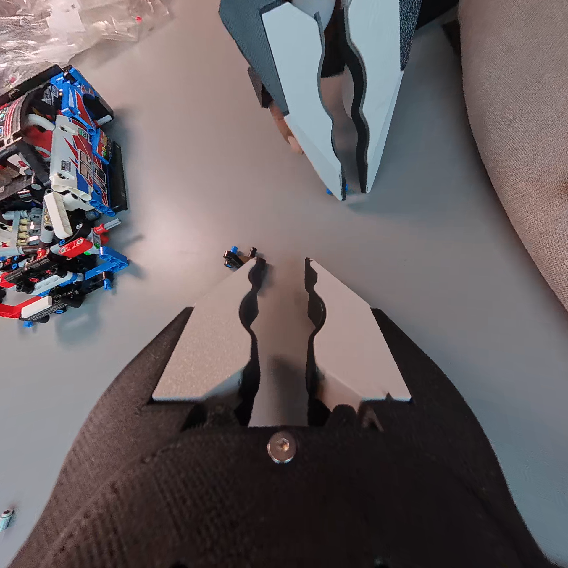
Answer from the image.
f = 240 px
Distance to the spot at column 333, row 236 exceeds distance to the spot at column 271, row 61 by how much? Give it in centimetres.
5.0
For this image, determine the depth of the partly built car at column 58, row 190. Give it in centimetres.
19.4
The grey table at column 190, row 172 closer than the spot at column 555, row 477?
No.
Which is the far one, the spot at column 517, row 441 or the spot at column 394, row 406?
spot at column 517, row 441
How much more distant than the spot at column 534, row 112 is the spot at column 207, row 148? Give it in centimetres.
11.0
